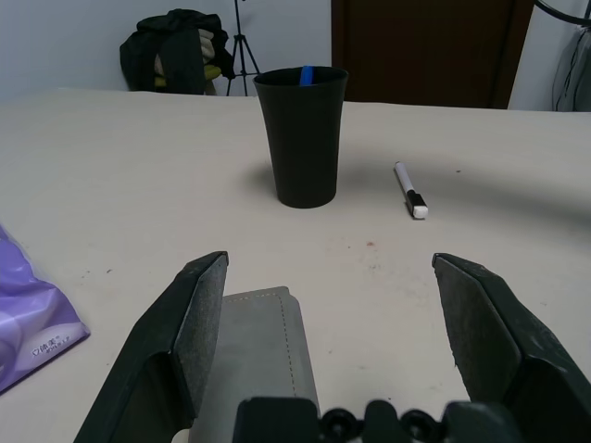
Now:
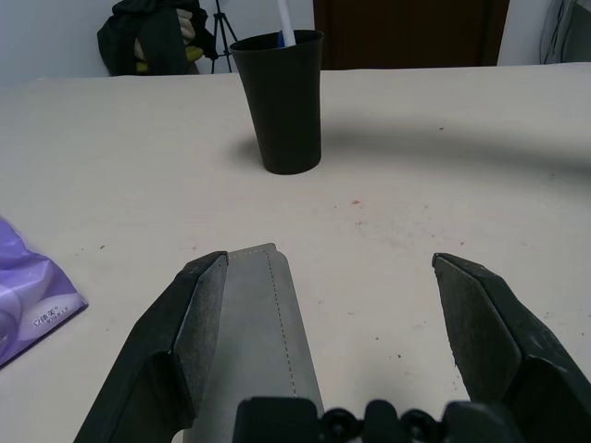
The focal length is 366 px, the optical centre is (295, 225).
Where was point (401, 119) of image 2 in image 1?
[417, 158]
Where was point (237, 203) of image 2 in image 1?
[249, 235]
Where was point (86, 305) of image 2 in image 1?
[88, 334]
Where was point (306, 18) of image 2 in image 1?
[323, 48]
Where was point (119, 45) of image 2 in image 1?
[139, 60]
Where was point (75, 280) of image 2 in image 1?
[79, 308]
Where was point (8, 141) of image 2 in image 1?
[24, 150]
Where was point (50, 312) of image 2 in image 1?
[50, 342]
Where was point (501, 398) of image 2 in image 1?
on the gripper
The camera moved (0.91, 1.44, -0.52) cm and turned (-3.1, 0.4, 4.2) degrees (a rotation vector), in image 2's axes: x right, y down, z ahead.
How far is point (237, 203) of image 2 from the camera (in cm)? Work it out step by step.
Match in image 1: (249, 235)
Lens distortion: small
Without the rotation = (249, 235) rotated by (3.1, -0.4, -4.2) degrees = (247, 219)
Shift in y = 219 − 203 = 16 px
Pixels from centre = 219 − 225 = -6 px
Depth = (focal length × move down − pixels from centre × move ahead) ÷ shift = (366 × 1.44 − (-6) × (-0.52)) ÷ 16 = (527.04 − 3.12) ÷ 16 = 523.92 ÷ 16 = 32.7 cm
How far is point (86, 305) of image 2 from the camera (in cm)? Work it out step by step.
Match in image 1: (88, 334)
Lens distortion: small
Without the rotation = (88, 334) rotated by (3.1, -0.4, -4.2) degrees = (96, 328)
Shift in y = 328 − 305 = 23 px
Pixels from centre = 328 − 225 = 103 px
Depth = (focal length × move down − pixels from centre × move ahead) ÷ shift = (366 × 1.44 − 103 × (-0.52)) ÷ 23 = (527.04 − (-53.56)) ÷ 23 = 580.6 ÷ 23 = 25.2 cm
